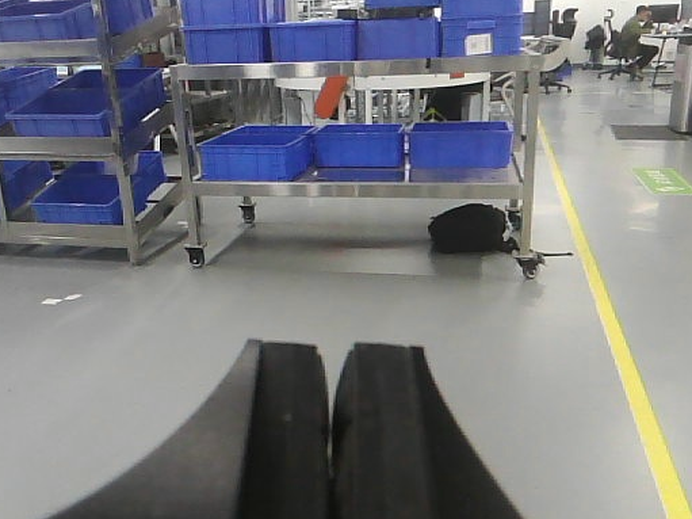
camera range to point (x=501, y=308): 235.8 cm.
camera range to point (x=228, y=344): 212.5 cm.
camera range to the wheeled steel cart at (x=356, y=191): 264.7 cm.
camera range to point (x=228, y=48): 256.8 cm.
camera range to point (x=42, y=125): 272.8 cm.
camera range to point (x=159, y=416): 175.6 cm.
